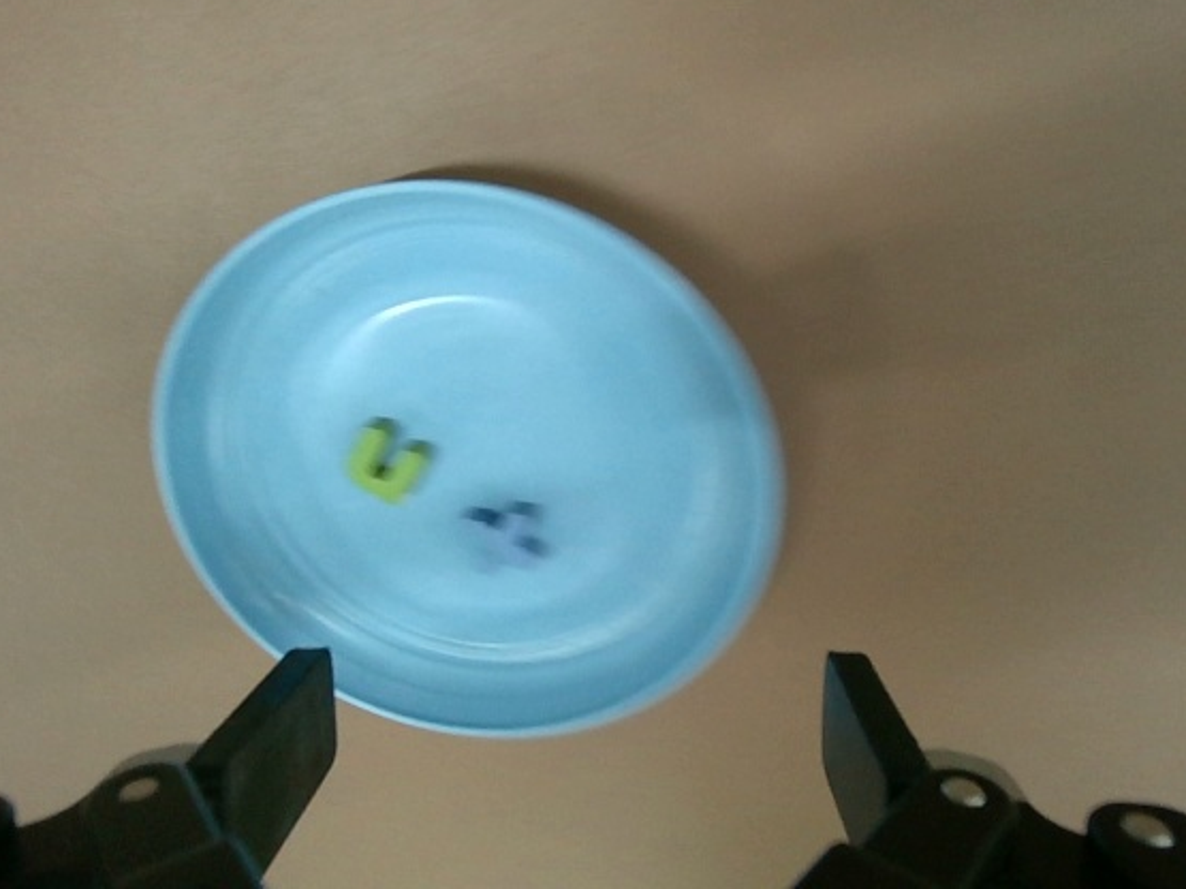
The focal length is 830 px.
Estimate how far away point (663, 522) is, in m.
0.285
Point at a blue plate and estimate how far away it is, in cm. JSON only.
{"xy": [469, 451], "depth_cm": 28.2}
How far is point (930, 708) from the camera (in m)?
0.314
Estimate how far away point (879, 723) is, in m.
0.123
